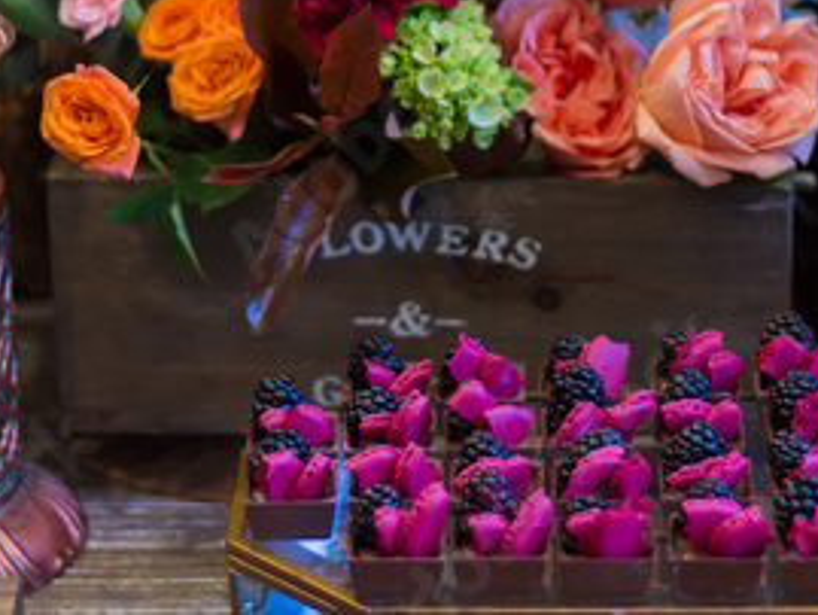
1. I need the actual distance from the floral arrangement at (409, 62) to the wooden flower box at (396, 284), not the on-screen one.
0.10 m
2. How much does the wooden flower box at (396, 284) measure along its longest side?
0.29 m
